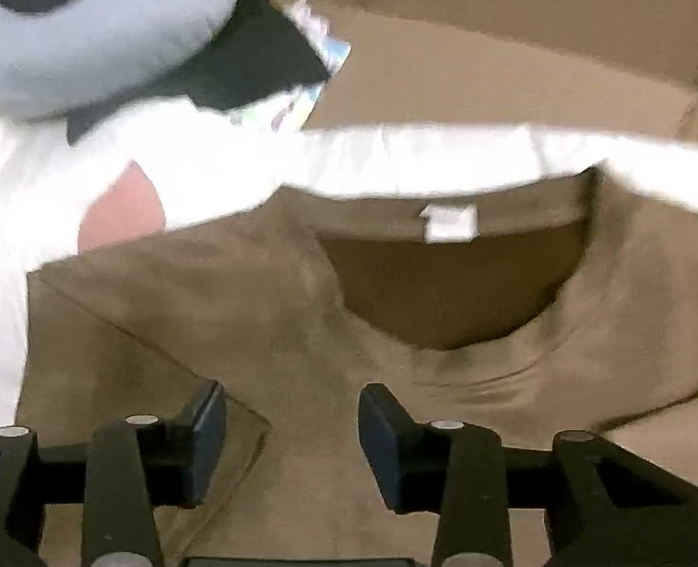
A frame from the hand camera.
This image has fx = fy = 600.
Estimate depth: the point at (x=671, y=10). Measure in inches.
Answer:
11.2 inches
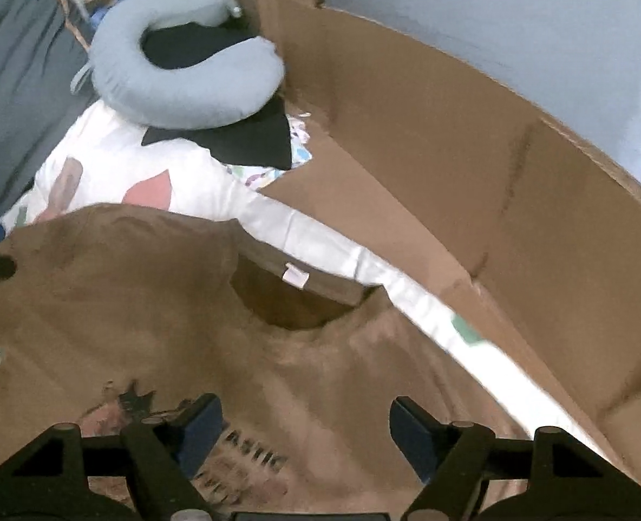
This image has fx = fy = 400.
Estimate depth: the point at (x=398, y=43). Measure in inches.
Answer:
13.9 inches
